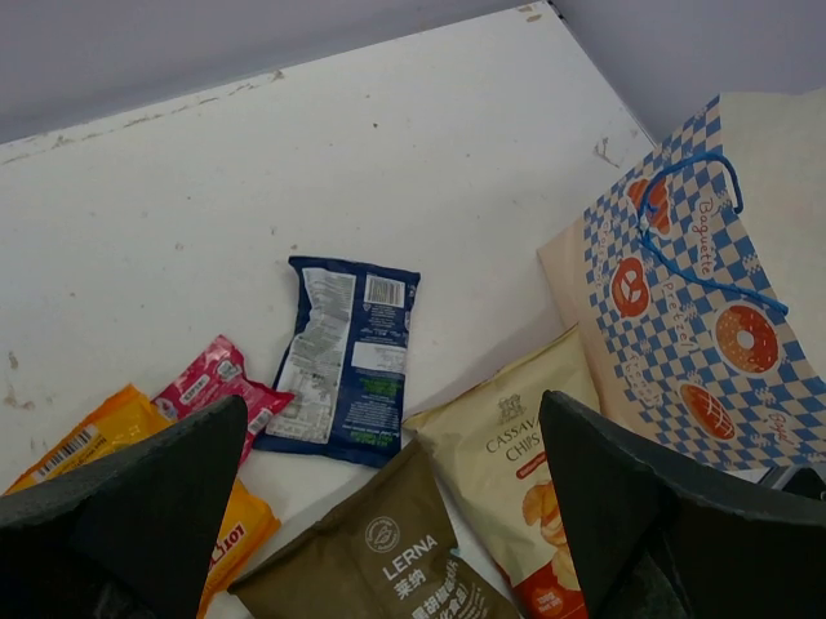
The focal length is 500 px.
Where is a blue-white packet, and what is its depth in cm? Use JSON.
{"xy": [347, 356], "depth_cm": 47.8}
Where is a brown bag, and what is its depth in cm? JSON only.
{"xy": [386, 556], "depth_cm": 37.8}
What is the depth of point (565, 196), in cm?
64.3
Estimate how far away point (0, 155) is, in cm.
45.5
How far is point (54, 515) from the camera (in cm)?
6.8
